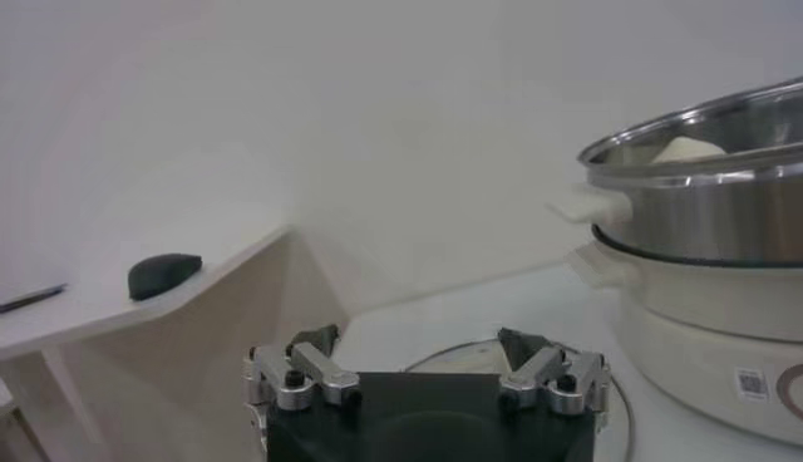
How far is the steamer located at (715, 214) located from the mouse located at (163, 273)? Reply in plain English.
Estimated: 56.8 centimeters.

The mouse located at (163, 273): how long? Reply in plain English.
Maybe 9.6 centimeters.

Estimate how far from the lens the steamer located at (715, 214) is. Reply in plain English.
Estimated at 27.2 centimeters.

